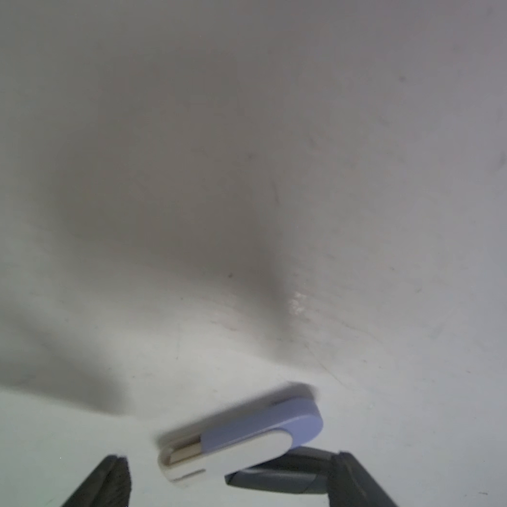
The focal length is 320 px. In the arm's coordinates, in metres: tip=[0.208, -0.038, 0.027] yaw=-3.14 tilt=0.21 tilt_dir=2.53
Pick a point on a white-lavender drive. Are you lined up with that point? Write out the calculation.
White-lavender drive: pixel (239, 442)
Going straight down, the gripper lands at: (223, 408)
Gap right in the picture ≈ 0.005 m
Gap up in the picture ≈ -0.010 m
Picture right, in the arm's axes = (cos(yaw), sin(yaw)) = (cos(-3.14), sin(-3.14)) = (-1.000, -0.002)
Picture up, in the arm's axes = (-sin(yaw), cos(yaw)) = (0.002, -1.000)
Move = gap right · picture right + gap up · picture up = 0.005 · (-1.000, -0.002) + (-0.010) · (0.002, -1.000) = (-0.005, 0.010) m
Goal = tip + move = (0.208, -0.038) + (-0.005, 0.010) = (0.203, -0.028) m
Distance to move = √((-0.005)² + 0.010²) = 0.011 m
Lined up (within 0.02 m)? 0.011 < 0.02, so yes
